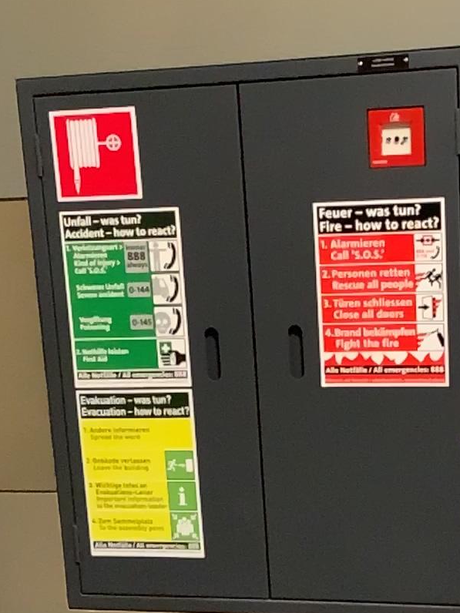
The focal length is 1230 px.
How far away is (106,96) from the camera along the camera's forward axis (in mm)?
2033

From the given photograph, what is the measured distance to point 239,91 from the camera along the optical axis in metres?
1.97

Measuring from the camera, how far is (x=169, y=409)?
2072mm

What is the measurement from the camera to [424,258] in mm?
1914

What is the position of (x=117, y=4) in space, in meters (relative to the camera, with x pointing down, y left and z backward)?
(-0.47, 0.17, -2.01)

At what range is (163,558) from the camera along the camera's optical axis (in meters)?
2.12

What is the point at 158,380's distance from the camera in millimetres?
2070

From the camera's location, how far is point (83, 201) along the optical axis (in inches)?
81.4

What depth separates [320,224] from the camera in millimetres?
1957

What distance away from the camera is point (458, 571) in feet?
6.42
